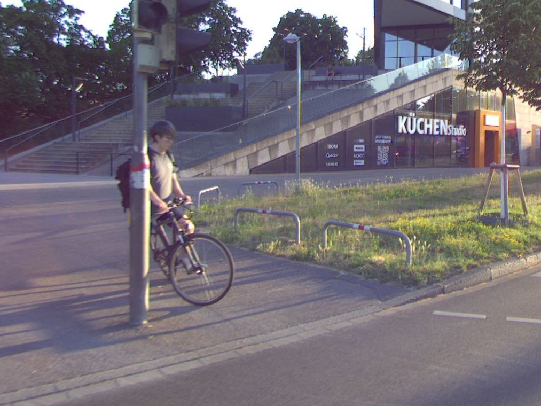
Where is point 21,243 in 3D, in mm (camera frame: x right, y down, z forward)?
(-3636, 553, 8632)

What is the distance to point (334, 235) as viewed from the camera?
854 centimetres

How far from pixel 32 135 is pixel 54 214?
34.4 meters

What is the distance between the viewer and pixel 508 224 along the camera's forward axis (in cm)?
901

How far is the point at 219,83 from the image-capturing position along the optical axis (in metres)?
33.0

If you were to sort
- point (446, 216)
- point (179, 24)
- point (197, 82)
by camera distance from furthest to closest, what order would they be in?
point (197, 82), point (446, 216), point (179, 24)

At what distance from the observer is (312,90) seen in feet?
104

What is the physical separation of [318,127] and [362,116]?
3.24 meters

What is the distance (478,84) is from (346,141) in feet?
58.6

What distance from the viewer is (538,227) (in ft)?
28.8

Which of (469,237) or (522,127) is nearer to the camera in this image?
(469,237)

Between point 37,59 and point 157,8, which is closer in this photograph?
point 157,8

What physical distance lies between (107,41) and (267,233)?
46.4 meters

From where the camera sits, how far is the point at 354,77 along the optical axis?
32.1m

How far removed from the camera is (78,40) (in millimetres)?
48716

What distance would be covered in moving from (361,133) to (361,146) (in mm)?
690

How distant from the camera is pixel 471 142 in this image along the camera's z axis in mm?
35651

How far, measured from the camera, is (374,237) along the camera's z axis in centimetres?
797

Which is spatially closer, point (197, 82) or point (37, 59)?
point (197, 82)

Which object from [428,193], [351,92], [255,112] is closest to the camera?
[428,193]

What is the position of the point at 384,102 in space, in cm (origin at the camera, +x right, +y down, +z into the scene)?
(635, -539, 2878)

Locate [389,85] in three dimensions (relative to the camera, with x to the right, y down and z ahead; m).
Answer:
(6.97, -6.57, 30.00)

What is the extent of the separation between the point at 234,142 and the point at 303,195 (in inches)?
436
